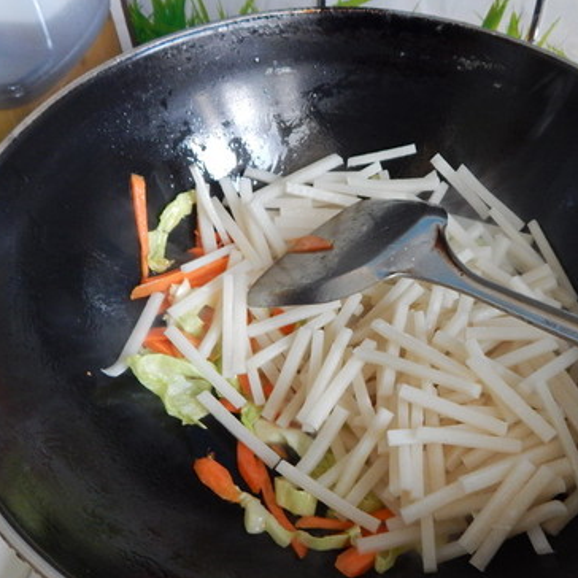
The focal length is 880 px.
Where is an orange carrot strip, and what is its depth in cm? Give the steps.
Position in the image: (267, 491)
Edges: (238, 442), (304, 556)
Size in the image = √((304 − 238)² + (556 − 442)²) = 132 px
Real size ≈ 5.8 cm
Distance = focal length × real size ÷ size in the image = 880 × 5.8 ÷ 132 = 38.7 cm
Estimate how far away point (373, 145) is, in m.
0.465
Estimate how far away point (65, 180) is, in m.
0.384
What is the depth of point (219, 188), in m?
0.455
